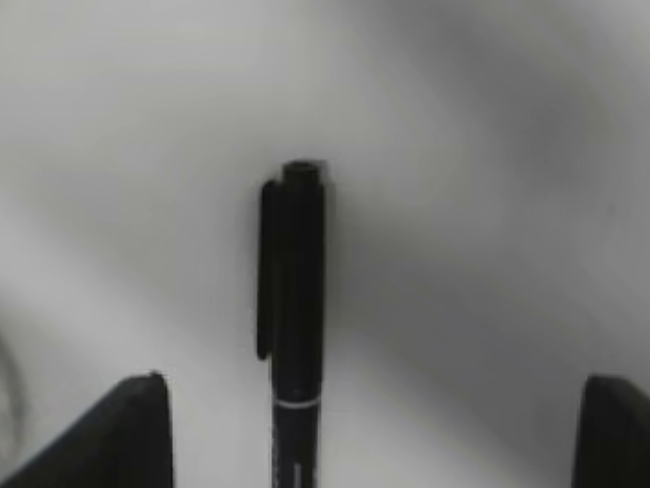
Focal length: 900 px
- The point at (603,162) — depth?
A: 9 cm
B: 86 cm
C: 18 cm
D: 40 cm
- C
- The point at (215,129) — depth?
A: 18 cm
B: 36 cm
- A
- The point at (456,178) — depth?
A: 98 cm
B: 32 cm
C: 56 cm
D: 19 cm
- D
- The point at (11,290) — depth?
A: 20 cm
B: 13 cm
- A
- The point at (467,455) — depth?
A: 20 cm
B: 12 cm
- A
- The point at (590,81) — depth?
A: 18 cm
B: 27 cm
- A
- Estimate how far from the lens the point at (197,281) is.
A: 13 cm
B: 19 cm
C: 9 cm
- B
